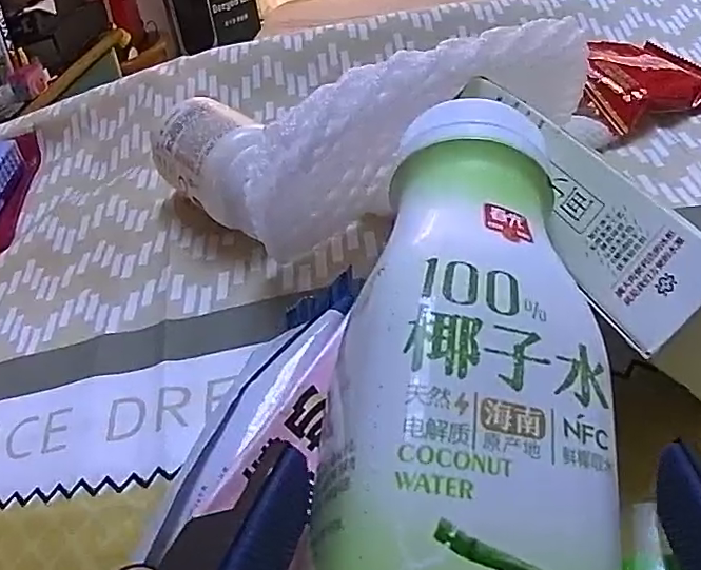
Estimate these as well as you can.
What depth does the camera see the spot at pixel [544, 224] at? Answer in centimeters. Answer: 14.1
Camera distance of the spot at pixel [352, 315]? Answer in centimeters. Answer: 12.8
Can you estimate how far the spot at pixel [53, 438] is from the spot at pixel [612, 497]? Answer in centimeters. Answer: 20.1
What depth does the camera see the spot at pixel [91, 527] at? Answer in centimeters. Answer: 19.1
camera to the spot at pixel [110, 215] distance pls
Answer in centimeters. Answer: 33.0
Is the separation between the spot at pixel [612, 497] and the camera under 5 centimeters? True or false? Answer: False.
